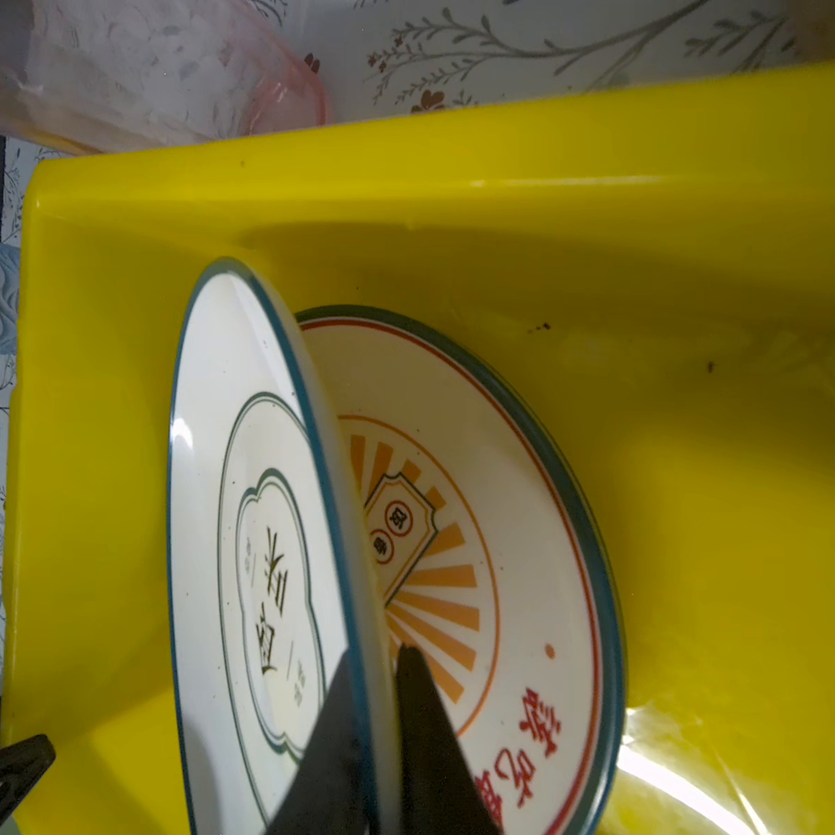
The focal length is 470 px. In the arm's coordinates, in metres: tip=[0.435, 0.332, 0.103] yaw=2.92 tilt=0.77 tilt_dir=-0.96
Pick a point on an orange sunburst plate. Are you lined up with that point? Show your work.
Orange sunburst plate: pixel (499, 579)
Where the gripper would land if lowered straight down: (498, 582)
Error right in the image ≈ 0.001 m
Error up in the image ≈ 0.001 m
Image right, in the arm's axes = (cos(yaw), sin(yaw)) = (cos(2.92), sin(2.92)) = (-0.976, 0.220)
Image up, in the arm's axes = (-sin(yaw), cos(yaw)) = (-0.220, -0.976)
Move = error right × image right + error up × image up = 0.001 × (-0.976, 0.220) + 0.001 × (-0.220, -0.976) = (-0.001, -0.001) m
Goal = tip + move = (0.435, 0.332) + (-0.001, -0.001) = (0.434, 0.331) m
Length of the move = √((-0.001)² + (-0.001)²) = 0.001 m
Lined up (within 0.02 m)? 0.001 < 0.02, so yes
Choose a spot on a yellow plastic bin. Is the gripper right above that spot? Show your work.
Yellow plastic bin: pixel (753, 217)
Where the gripper would land if lowered straight down: (498, 582)
Error right in the image ≈ 0.061 m
Error up in the image ≈ 0.071 m
Image right, in the arm's axes = (cos(yaw), sin(yaw)) = (cos(2.92), sin(2.92)) = (-0.976, 0.220)
Image up, in the arm's axes = (-sin(yaw), cos(yaw)) = (-0.220, -0.976)
Move = error right × image right + error up × image up = 0.061 × (-0.976, 0.220) + 0.071 × (-0.220, -0.976) = (-0.075, -0.056) m
Goal = tip + move = (0.435, 0.332) + (-0.075, -0.056) = (0.360, 0.276) m
Length of the move = √((-0.075)² + (-0.056)²) = 0.094 m
Lined up (within 0.02 m)? 0.094 ≥ 0.02, so no
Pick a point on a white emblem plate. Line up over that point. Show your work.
White emblem plate: pixel (245, 506)
Where the gripper would land if lowered straight down: (498, 582)
Error right in the image ≈ -0.080 m
Error up in the image ≈ 0.020 m
Image right, in the arm's axes = (cos(yaw), sin(yaw)) = (cos(2.92), sin(2.92)) = (-0.976, 0.220)
Image up, in the arm's axes = (-sin(yaw), cos(yaw)) = (-0.220, -0.976)
Move = error right × image right + error up × image up = -0.080 × (-0.976, 0.220) + 0.020 × (-0.220, -0.976) = (0.074, -0.037) m
Goal = tip + move = (0.435, 0.332) + (0.074, -0.037) = (0.509, 0.295) m
Length of the move = √(0.074² + (-0.037)²) = 0.083 m
Lined up before moving (within 0.02 m)? 0.083 ≥ 0.02, so no
